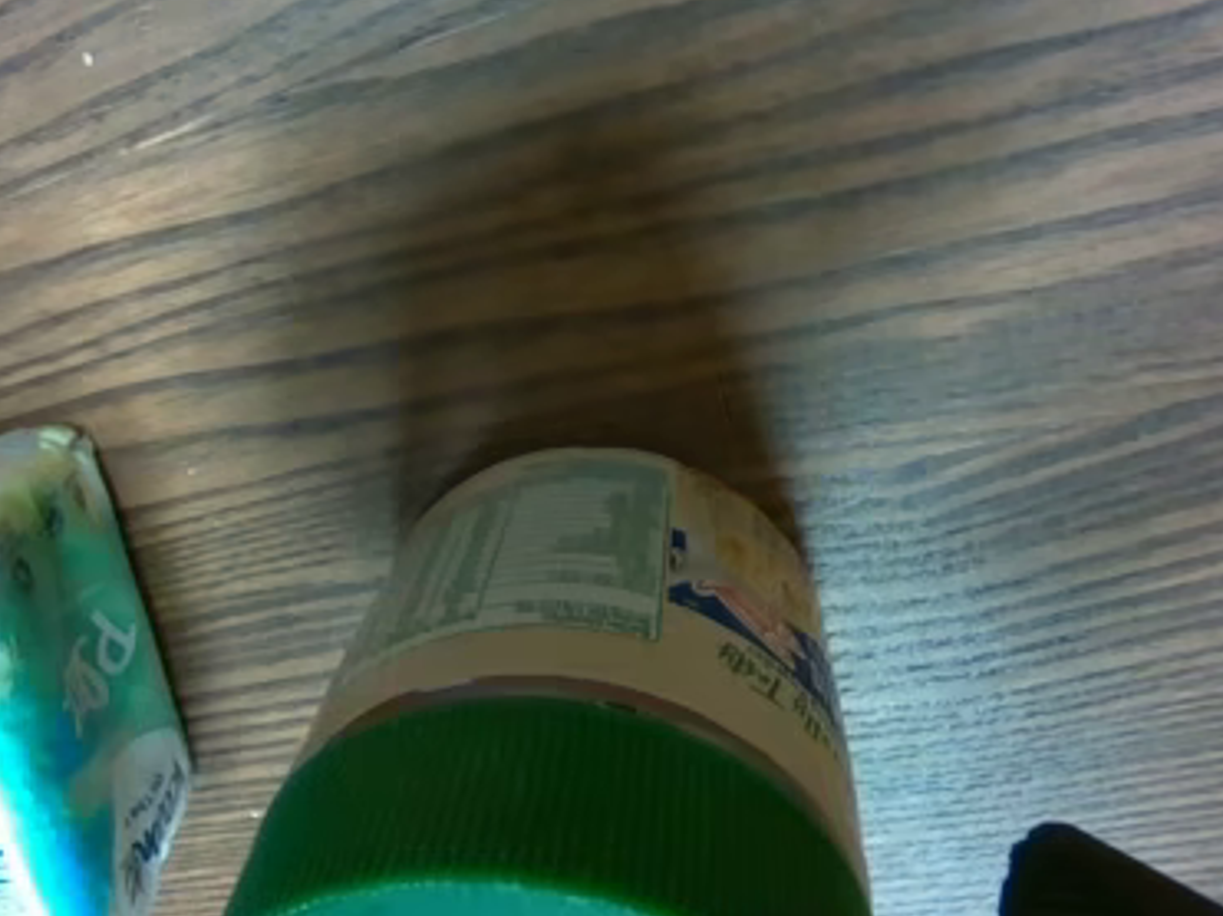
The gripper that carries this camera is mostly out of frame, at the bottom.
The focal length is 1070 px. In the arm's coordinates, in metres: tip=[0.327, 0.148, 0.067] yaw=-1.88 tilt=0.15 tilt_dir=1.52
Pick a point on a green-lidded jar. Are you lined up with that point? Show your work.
Green-lidded jar: at (552, 897)
Spot straight below the gripper: (492, 873)
Offset right in the picture ~ 0.006 m
Offset up in the picture ~ 0.010 m (as if seen from straight overhead; perspective puts the point's pixel below the landing spot)
Picture right, in the arm's axes = (cos(yaw), sin(yaw)) = (cos(-1.88), sin(-1.88)) = (-0.304, -0.953)
Picture up, in the arm's axes = (-sin(yaw), cos(yaw)) = (0.953, -0.304)
Move = offset right * picture right + offset up * picture up = 0.006 * (-0.304, -0.953) + 0.010 * (0.953, -0.304) = (0.008, -0.009) m
New position = tip + move = (0.327, 0.148) + (0.008, -0.009) = (0.335, 0.139) m
Length of the move = sqrt(0.008**2 + (-0.009)**2) = 0.012 m
Lined up (within 0.02 m)? 0.012 < 0.02, so yes
